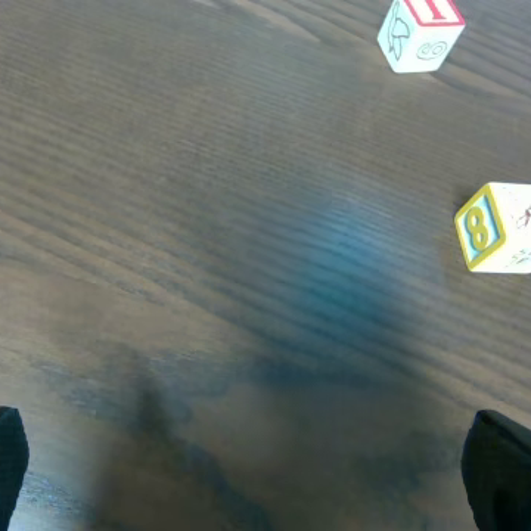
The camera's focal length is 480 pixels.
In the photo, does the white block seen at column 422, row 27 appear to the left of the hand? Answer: No
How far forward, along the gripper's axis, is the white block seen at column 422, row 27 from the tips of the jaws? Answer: 7.9 in
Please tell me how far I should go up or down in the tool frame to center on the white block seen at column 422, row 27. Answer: 2.9 in up
